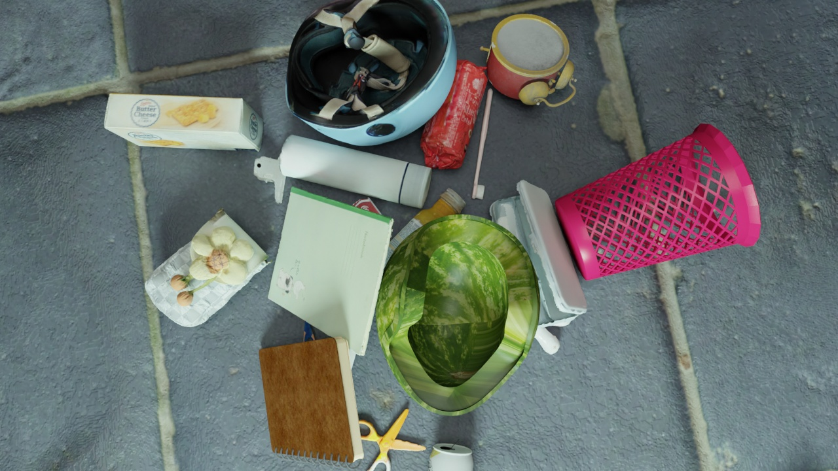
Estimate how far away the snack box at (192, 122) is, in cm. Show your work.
Edges: (103, 118), (262, 125)
Physical size parallel to the image plane ≈ 24.7 cm
Size in the image = √((262 - 103)² + (125 - 118)²) = 159 px
Focal length ≈ 600 px
Distance from the camera = focal length · physical size / size in the image = 600 · 24.7 / 159 = 93.2 cm
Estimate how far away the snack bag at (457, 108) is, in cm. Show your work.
Edges: (470, 61), (436, 169)
Physical size parallel to the image plane ≈ 17.4 cm
Size in the image = √((470 - 436)² + (169 - 61)²) = 113 px
Distance from the camera = focal length · physical size / size in the image = 600 · 17.4 / 113 = 92.4 cm
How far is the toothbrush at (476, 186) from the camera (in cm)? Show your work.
Edges: (488, 89), (477, 199)
Physical size parallel to the image plane ≈ 17.6 cm
Size in the image = √((488 - 477)² + (199 - 89)²) = 111 px
Distance from the camera = focal length · physical size / size in the image = 600 · 17.6 / 111 = 95.1 cm
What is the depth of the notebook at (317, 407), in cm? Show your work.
Edges: (303, 341), (319, 459)
Physical size parallel to the image plane ≈ 16.6 cm
Size in the image = √((319 - 303)² + (459 - 341)²) = 119 px
Distance from the camera = focal length · physical size / size in the image = 600 · 16.6 / 119 = 83.7 cm
